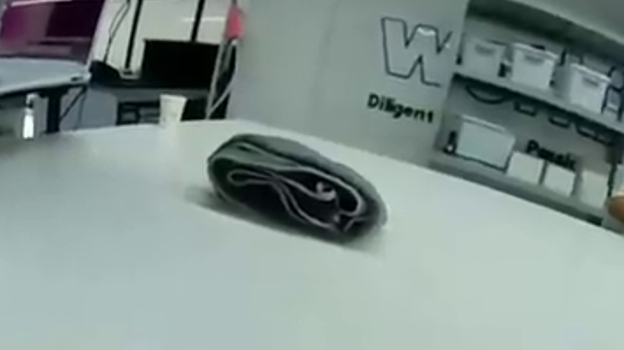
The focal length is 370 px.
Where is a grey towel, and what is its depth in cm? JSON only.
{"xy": [278, 178], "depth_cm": 43.2}
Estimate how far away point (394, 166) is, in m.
1.060
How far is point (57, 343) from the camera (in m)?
0.178
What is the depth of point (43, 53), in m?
0.551
